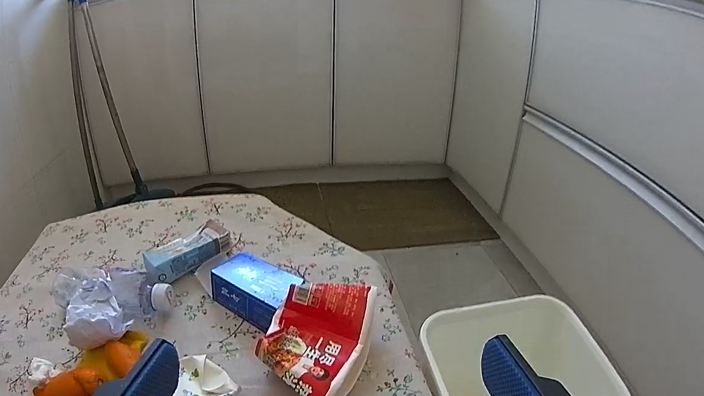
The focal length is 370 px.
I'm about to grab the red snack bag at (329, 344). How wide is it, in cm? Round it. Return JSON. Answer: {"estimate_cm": 10}
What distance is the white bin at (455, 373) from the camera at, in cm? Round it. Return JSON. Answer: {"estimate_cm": 47}
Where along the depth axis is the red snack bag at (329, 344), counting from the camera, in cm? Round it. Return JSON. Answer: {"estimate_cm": 35}
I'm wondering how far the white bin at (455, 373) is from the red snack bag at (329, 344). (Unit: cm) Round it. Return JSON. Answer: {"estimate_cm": 22}
